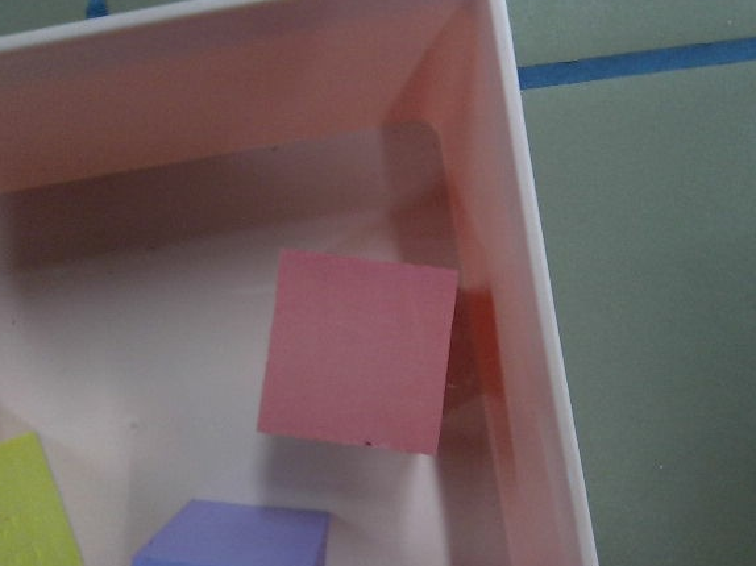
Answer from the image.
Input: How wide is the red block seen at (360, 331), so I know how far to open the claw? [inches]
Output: 2.4 inches
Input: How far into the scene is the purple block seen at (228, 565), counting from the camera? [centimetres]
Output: 20.3 centimetres
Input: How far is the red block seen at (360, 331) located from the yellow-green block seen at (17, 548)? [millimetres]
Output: 158 millimetres
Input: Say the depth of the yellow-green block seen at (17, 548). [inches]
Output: 9.1 inches
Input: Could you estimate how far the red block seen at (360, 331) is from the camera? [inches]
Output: 8.0 inches
